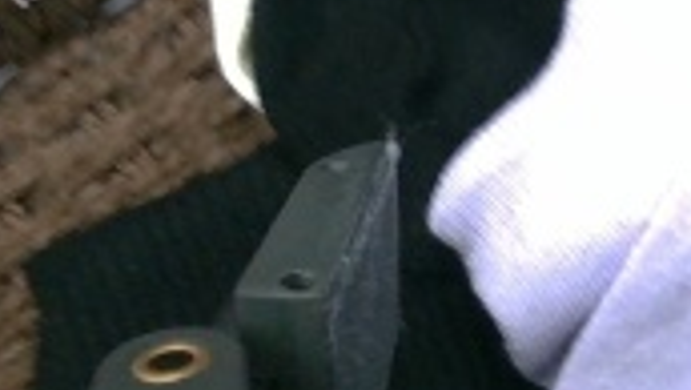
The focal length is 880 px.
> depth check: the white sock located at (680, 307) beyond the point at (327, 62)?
No.
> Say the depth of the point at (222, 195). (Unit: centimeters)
The point at (222, 195) lies at roughly 15.1 cm from the camera.
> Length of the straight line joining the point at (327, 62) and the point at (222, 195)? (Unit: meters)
The straight-line distance between the point at (327, 62) and the point at (222, 195) is 0.029 m.
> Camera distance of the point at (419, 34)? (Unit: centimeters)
The depth of the point at (419, 34) is 13.9 cm.
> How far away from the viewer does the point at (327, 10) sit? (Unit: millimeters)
The z-distance from the camera to the point at (327, 10) is 143 mm.
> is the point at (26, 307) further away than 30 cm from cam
No.
